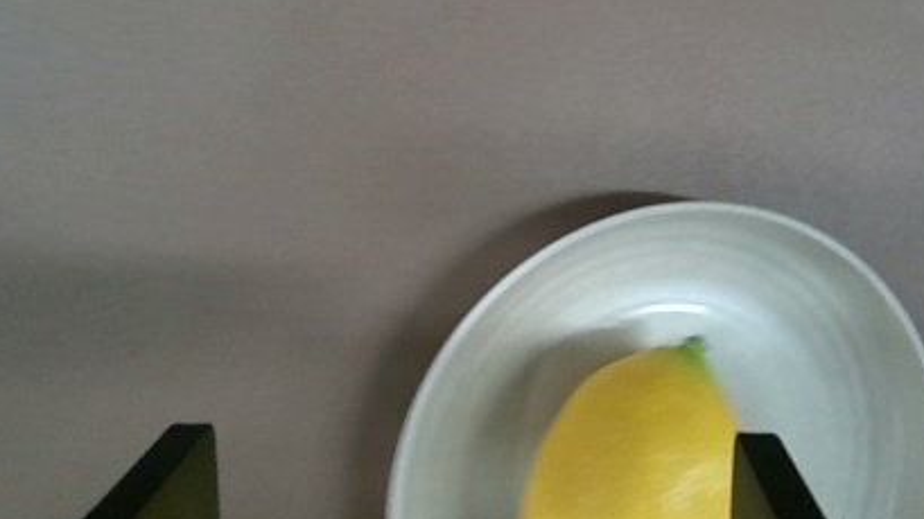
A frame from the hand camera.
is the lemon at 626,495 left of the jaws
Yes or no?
No
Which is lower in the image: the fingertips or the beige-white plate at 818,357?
In the image, the fingertips appear lower than the beige-white plate at 818,357.
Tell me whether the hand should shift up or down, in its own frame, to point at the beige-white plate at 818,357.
Move the gripper down.
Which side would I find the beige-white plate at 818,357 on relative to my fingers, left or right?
Right, that's it.
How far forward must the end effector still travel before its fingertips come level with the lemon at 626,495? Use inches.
Roughly 2.9 in ahead of the tips.
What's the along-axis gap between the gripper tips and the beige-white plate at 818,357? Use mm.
About 145 mm, forward only.
